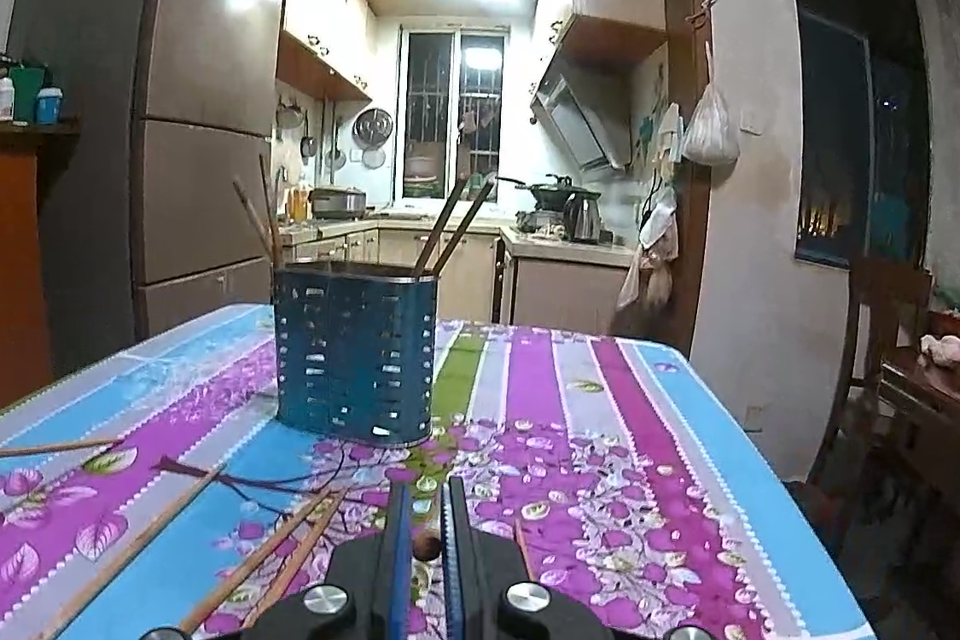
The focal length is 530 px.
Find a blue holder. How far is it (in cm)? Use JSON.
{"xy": [355, 326], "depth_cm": 41.0}
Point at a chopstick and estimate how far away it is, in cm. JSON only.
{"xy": [184, 499], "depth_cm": 33.7}
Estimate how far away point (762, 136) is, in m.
1.29
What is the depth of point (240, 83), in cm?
114.9
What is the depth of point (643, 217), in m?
1.92
